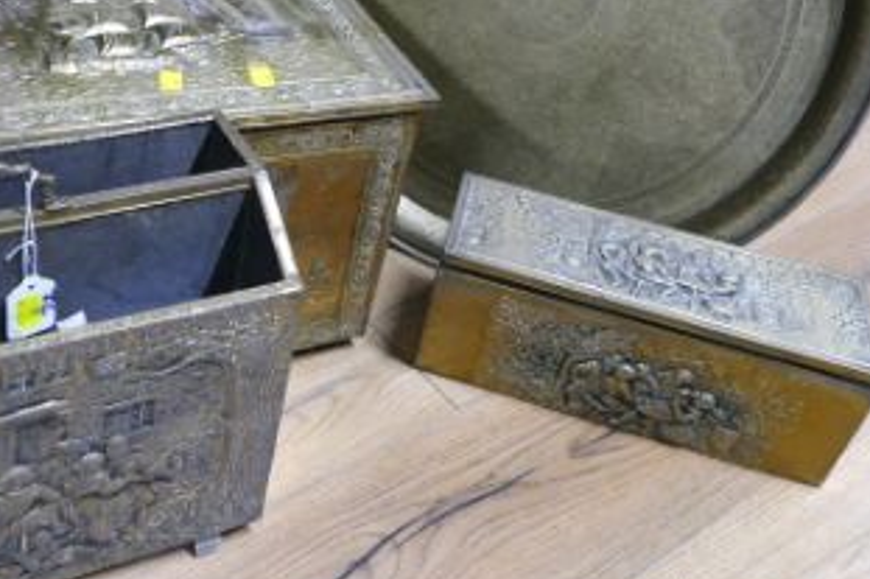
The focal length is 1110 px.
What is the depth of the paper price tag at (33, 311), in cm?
90.8
